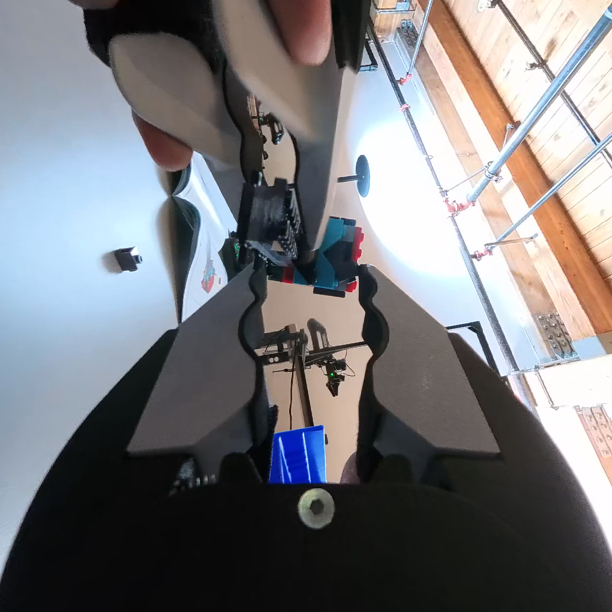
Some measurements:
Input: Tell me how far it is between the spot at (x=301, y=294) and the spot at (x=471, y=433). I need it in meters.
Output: Roughly 2.946 meters in a straight line.
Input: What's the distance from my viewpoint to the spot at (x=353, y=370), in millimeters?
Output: It's roughly 2733 millimeters from the lens.
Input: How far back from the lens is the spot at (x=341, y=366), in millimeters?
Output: The depth is 2039 millimeters.
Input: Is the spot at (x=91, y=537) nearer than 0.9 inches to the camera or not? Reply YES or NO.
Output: NO
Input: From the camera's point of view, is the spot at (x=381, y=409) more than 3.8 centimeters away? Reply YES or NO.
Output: YES
